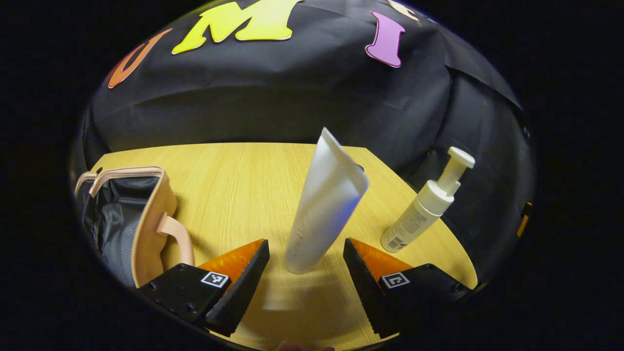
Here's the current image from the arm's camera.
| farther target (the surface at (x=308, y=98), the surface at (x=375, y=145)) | The surface at (x=375, y=145) |
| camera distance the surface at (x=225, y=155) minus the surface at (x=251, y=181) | 5.6 cm |
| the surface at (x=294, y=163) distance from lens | 34.6 cm |
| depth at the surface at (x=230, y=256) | 9.7 cm |
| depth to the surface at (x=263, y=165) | 31.9 cm |
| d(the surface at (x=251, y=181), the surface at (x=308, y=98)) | 26.9 cm |
